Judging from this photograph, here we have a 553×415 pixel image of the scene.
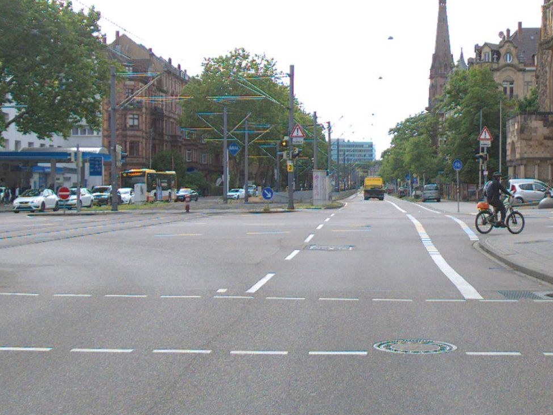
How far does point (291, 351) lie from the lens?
27.0ft

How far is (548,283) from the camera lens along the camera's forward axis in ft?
46.6

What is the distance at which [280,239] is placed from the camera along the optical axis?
25425mm

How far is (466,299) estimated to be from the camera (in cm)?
1198

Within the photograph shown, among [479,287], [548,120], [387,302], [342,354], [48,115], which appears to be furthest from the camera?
[48,115]

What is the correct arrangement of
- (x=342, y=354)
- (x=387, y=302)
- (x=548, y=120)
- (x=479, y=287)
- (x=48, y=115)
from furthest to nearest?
(x=48, y=115) → (x=548, y=120) → (x=479, y=287) → (x=387, y=302) → (x=342, y=354)

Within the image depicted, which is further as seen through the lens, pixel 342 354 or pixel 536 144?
pixel 536 144

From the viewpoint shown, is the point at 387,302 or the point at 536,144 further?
the point at 536,144

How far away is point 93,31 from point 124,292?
71.0m

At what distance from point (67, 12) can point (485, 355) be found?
7338cm

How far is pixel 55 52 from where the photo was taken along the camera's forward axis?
75.6 metres

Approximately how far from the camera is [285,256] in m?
19.6

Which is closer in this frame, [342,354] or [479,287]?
[342,354]

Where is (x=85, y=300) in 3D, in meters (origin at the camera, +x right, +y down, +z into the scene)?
(-2.38, 1.10, 11.95)

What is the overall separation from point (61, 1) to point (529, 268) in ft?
215

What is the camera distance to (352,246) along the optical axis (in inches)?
924

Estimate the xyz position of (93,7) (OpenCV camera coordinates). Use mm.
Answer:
(-15781, -16661, 82037)

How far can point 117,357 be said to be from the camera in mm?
8018

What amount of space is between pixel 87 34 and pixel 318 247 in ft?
206

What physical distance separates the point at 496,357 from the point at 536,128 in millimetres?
65278

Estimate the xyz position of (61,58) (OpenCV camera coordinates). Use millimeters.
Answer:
(-18145, -12137, 80633)

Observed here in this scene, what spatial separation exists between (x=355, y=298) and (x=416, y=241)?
13.1 metres

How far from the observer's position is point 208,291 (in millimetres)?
12916
